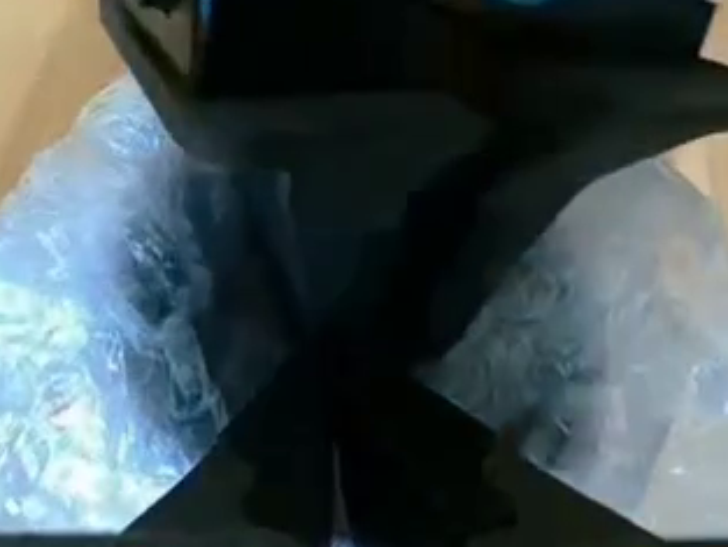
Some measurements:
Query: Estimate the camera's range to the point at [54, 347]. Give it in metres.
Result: 0.132 m.
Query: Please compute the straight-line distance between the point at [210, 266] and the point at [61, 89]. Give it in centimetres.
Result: 13.6 cm.
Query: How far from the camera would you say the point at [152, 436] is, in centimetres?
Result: 12.9 cm.
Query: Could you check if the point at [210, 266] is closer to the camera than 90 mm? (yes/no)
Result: No.
